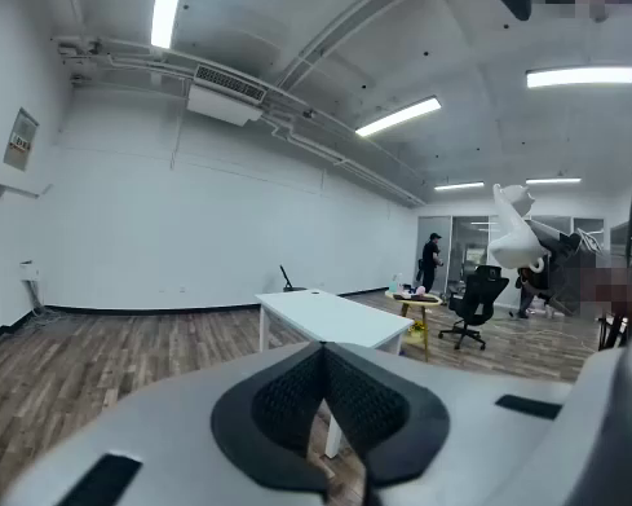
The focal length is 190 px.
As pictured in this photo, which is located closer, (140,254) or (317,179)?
(140,254)

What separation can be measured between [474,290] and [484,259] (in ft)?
12.00

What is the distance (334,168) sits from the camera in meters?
4.01

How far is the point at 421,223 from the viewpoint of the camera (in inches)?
230.98

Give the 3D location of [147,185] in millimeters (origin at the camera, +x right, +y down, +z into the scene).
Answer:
(-2260, -879, 2083)

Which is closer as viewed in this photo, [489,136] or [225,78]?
[225,78]

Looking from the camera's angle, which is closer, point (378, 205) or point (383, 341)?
point (383, 341)

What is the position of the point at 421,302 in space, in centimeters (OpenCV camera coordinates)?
(101.7, 48.2, 171.9)

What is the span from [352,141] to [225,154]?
7.959ft

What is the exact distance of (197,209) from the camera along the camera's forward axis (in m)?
2.53

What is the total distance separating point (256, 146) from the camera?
2.97 m

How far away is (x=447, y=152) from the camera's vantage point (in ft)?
13.06

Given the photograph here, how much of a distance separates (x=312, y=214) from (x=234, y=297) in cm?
204.8

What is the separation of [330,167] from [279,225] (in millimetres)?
1756

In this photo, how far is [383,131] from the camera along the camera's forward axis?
12.093 feet

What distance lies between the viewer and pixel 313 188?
372.8cm

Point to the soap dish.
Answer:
(511, 231)

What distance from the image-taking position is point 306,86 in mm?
2561
